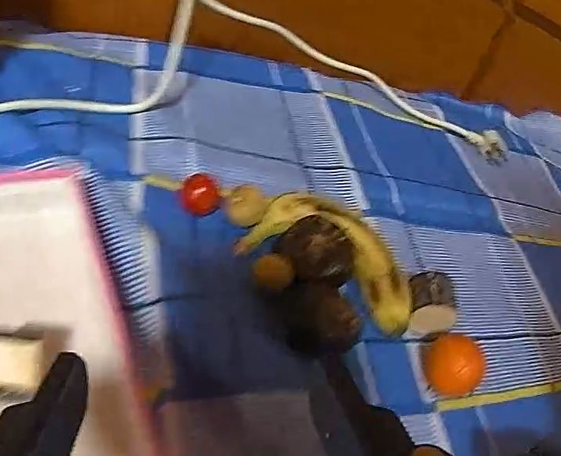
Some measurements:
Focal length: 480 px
Pixel 501,385 and pixel 552,84: which is further from the camera?
=> pixel 552,84
What's the camera-distance offset of pixel 414,180 beyond pixel 336,350?
=> 6.5 inches
Find the depth of pixel 12,336.
=> 6.7 inches
From this vantage point, how far off is pixel 8,236?
=> 9.1 inches
Need depth of pixel 446,358 from the camera.
=> 10.3 inches
Length of the straight line joining pixel 501,385 and pixel 414,180?
=> 7.7 inches
Pixel 446,358 and pixel 12,336: distance?
=> 9.0 inches
